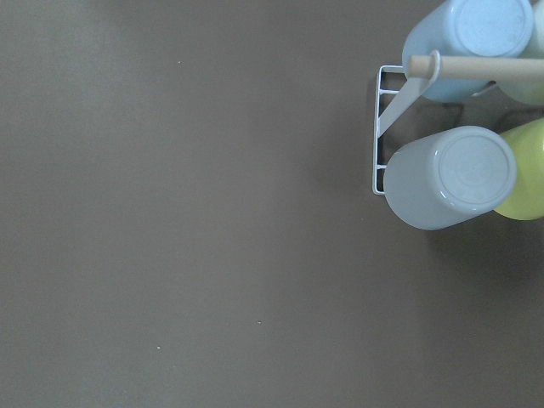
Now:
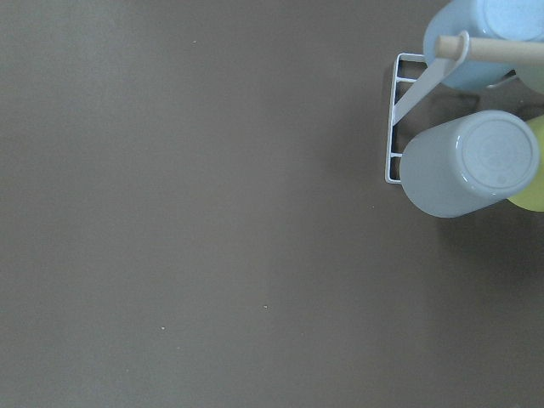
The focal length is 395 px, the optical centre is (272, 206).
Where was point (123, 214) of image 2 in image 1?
[115, 236]
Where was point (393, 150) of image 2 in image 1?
[379, 162]
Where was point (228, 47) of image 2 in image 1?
[212, 65]
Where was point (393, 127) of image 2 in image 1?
[378, 139]
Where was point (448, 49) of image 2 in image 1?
[420, 69]
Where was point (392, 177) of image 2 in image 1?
[378, 189]
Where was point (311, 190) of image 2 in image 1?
[300, 205]
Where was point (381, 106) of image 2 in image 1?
[366, 118]
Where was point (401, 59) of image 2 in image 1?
[383, 71]
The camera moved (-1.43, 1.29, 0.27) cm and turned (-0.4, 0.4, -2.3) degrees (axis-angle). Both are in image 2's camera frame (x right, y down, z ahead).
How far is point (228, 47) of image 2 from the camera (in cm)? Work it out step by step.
Same point in image 1: (212, 65)
Lens distortion: small
Without the rotation = (212, 65) rotated by (0.4, -0.4, 2.3) degrees = (215, 59)
Disparity in x = 215 - 228 = -13 px
Pixels from centre = 215 - 272 = -57 px
Depth = (focal length * move right - pixels from centre * move ahead) / disparity = (395 * (-1.43) - (-57) * 0.27) / (-13) = (-564.85 - (-15.39)) / (-13) = -549.46 / (-13) = 42.3 cm
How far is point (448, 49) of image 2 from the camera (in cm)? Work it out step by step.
Same point in image 1: (420, 69)
Lens distortion: small
Without the rotation = (420, 69) rotated by (0.4, -0.4, 2.3) degrees = (423, 72)
Disparity in x = 423 - 448 = -25 px
Pixels from centre = 423 - 272 = 151 px
Depth = (focal length * move right - pixels from centre * move ahead) / disparity = (395 * (-1.43) - 151 * 0.27) / (-25) = (-564.85 - 40.77) / (-25) = -605.62 / (-25) = 24.2 cm
